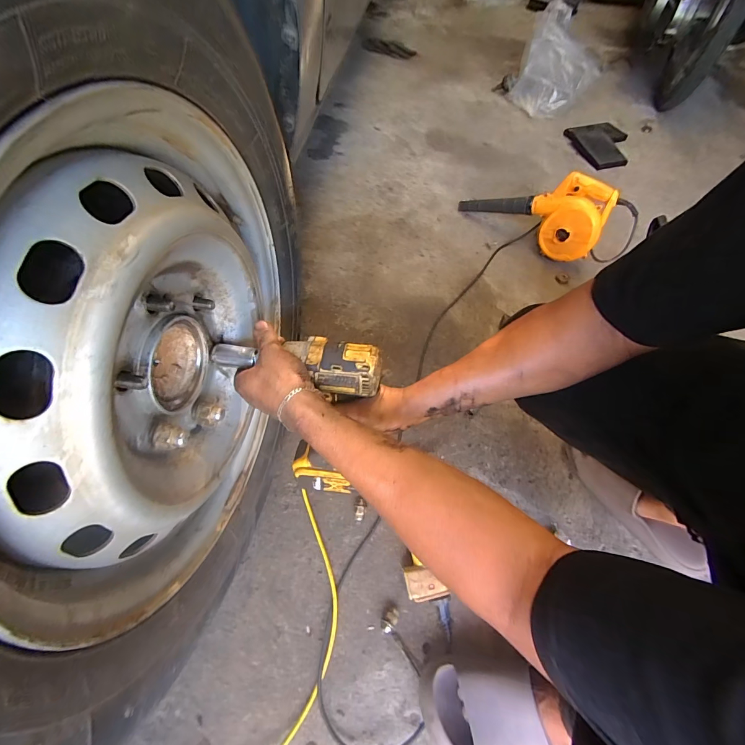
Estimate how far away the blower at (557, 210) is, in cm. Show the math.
Edge pixels: (467, 200), (582, 258)
Actual size ≈ 36.5 cm
Apparent size = √((582 - 467)² + (258 - 200)²) = 129 px
Focal length ≈ 350 px
Depth = focal length × actual size / apparent size = 350 × 36.5 / 129 = 99.0 cm
